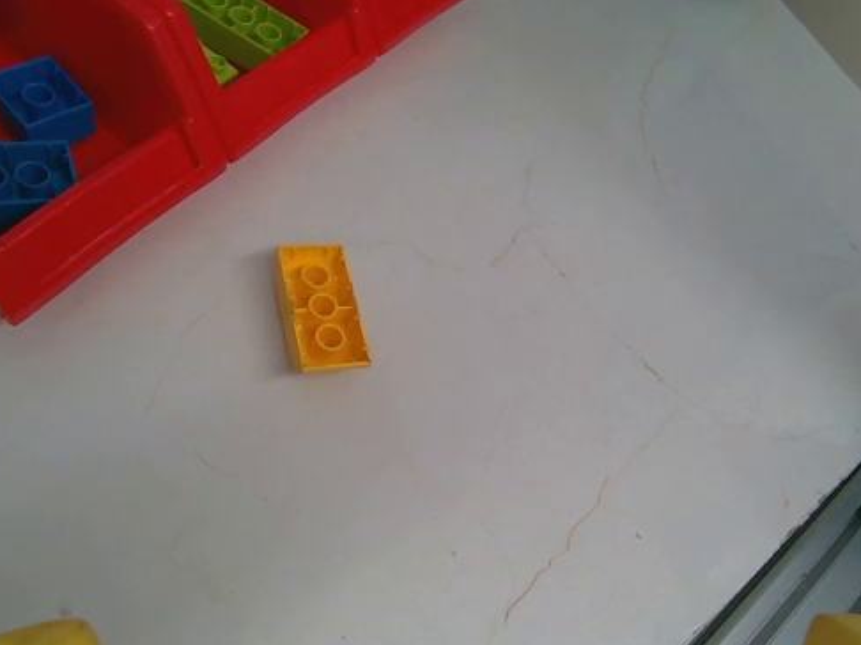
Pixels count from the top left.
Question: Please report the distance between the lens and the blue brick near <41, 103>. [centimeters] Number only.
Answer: 30.9

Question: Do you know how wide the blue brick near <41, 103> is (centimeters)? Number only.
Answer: 3.4

